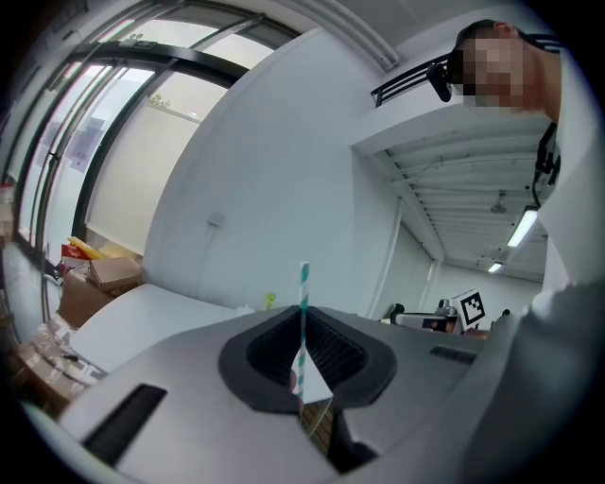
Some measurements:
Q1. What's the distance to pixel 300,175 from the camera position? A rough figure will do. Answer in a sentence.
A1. It's roughly 41in from the lens.

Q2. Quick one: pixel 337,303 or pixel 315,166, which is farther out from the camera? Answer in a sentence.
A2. I'd go with pixel 337,303.

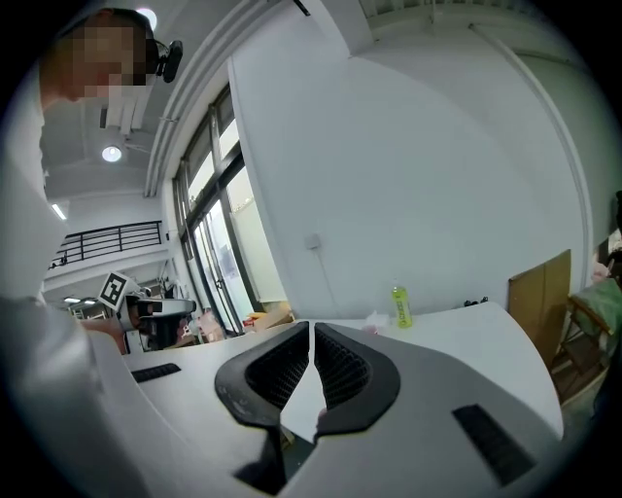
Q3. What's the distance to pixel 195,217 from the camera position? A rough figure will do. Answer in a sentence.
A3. It's roughly 91in from the lens.

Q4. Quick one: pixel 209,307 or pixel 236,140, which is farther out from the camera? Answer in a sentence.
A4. I'd go with pixel 209,307.

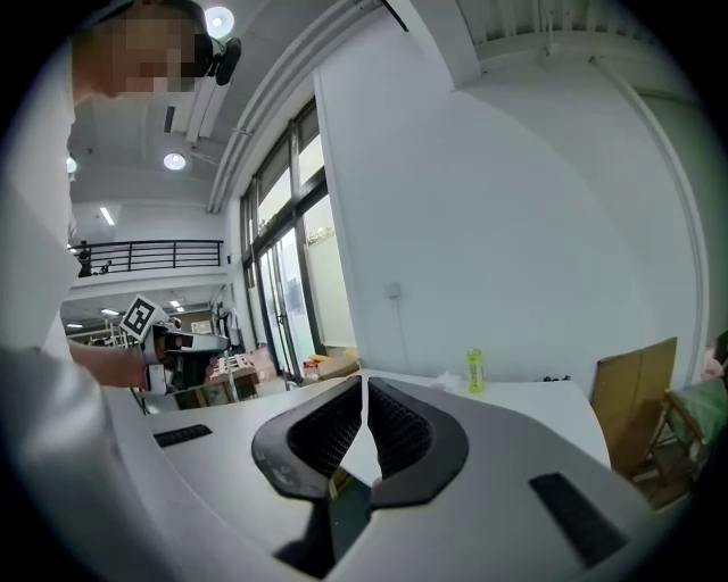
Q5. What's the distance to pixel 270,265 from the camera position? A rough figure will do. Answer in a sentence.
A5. It's roughly 102in from the lens.

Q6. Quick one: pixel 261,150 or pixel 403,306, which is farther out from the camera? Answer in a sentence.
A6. I'd go with pixel 261,150.

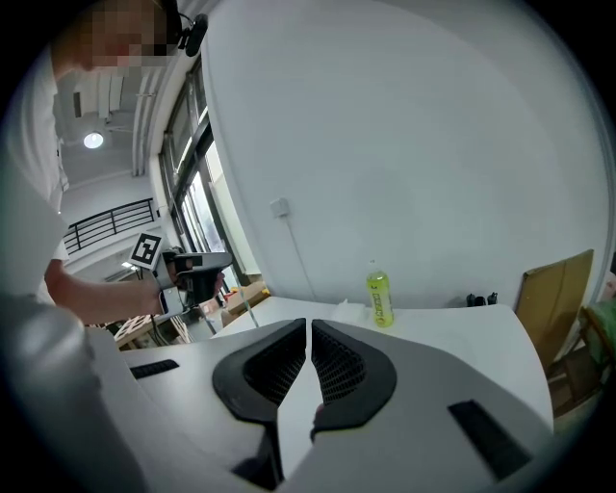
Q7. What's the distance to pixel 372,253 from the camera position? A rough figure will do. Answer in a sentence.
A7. It's roughly 22in from the lens.

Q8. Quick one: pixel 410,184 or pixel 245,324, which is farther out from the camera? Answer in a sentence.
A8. I'd go with pixel 245,324.

